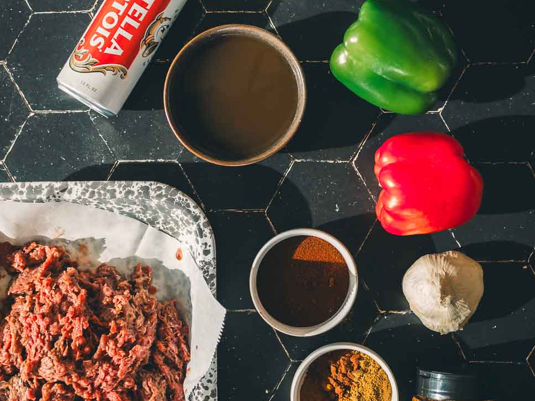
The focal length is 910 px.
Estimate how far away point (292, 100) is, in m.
0.72
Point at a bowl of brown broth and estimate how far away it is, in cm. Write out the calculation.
Location: (234, 95)
Endpoints: (178, 138), (291, 51)
Apparent size = √((291 − 178)² + (138 − 51)²) = 143 px
True size ≈ 11.4 cm
Distance from the camera = focal length × true size / apparent size = 910 × 11.4 / 143 = 72.5 cm
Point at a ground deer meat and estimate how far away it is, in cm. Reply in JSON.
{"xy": [74, 353], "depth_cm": 69.4}
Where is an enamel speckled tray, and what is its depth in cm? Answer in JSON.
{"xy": [110, 198], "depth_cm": 73.2}
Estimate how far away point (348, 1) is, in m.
0.76
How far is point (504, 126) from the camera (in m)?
0.76
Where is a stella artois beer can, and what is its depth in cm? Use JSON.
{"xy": [133, 20], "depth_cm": 70.7}
